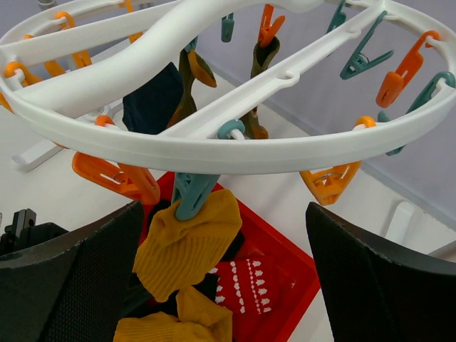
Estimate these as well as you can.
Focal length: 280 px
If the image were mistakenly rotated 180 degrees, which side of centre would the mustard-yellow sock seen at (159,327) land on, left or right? Right.
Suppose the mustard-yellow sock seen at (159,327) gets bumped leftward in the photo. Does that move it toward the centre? No.
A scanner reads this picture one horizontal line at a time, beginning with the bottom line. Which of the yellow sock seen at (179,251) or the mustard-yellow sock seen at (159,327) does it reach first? The mustard-yellow sock.
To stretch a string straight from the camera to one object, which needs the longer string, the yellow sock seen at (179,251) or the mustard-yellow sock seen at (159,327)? The mustard-yellow sock.
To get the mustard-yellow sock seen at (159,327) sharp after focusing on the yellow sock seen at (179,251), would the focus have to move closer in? No.
